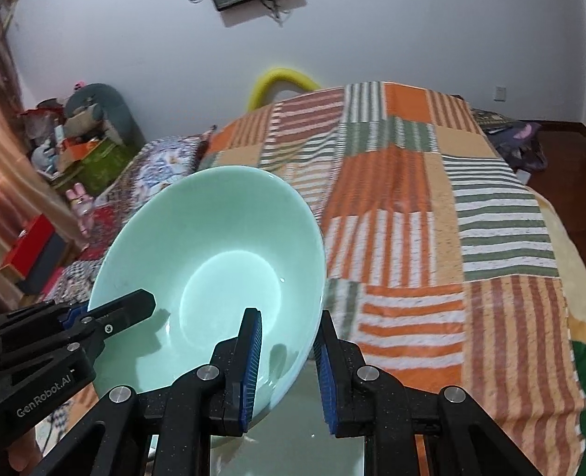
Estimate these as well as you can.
Prompt: How far from the camera would you say point (241, 151) is?
Response: Roughly 70.5cm

Prompt: What is the distance between the camera and point (406, 209)?
Response: Roughly 36.6cm

Prompt: depth of point (230, 409)
Response: Roughly 6.4cm

Prompt: What is the distance between point (241, 151) and point (134, 60), measured point to point?
Response: Roughly 119.6cm

